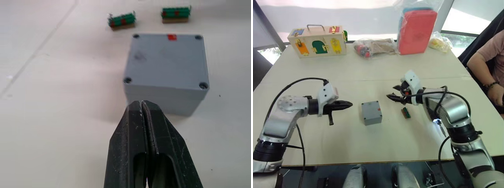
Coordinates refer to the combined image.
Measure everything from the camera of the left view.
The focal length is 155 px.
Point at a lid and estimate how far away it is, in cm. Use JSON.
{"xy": [167, 61], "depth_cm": 14.0}
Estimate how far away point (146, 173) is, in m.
0.062
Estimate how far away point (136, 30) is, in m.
0.254
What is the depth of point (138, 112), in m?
0.076
